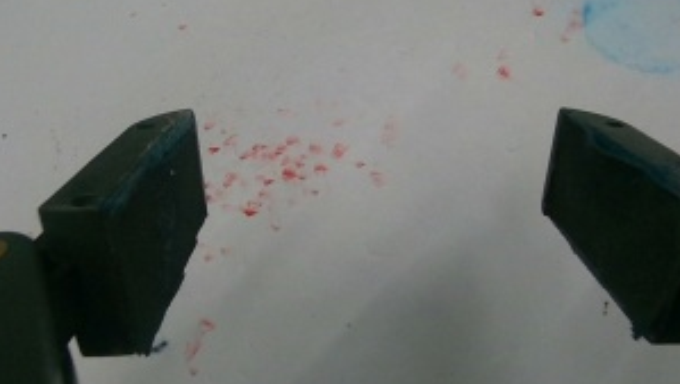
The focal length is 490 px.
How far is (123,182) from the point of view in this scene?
0.077 metres

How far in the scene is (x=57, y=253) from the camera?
0.073m

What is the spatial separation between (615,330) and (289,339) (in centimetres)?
8.0

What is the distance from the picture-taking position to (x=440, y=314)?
0.126m

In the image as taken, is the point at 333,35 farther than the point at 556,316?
Yes

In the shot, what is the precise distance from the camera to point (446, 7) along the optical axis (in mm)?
178

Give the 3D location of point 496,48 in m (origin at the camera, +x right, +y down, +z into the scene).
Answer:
(0.053, -0.049, 0.163)

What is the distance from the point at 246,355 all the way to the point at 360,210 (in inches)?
2.00

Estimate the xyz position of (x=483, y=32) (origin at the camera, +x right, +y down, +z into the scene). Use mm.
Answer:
(50, -56, 168)

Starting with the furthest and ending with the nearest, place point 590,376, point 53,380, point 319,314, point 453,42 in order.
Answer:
point 453,42
point 319,314
point 590,376
point 53,380

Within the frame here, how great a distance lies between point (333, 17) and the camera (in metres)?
0.191

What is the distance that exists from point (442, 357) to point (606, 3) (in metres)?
0.130

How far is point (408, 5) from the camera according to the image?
0.184 meters

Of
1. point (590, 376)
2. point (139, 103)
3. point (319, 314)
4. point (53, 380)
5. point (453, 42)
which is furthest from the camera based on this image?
point (139, 103)

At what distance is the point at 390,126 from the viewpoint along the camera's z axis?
0.520 ft

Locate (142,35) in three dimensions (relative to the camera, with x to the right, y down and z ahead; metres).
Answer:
(-0.087, -0.069, 0.214)

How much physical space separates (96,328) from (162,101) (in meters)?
0.129

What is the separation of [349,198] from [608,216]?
77 mm

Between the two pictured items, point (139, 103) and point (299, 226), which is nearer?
point (299, 226)

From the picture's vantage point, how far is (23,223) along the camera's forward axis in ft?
0.575

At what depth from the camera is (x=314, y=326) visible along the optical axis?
13.3 cm

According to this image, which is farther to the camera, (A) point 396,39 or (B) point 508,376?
(A) point 396,39

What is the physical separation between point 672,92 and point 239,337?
0.143 metres
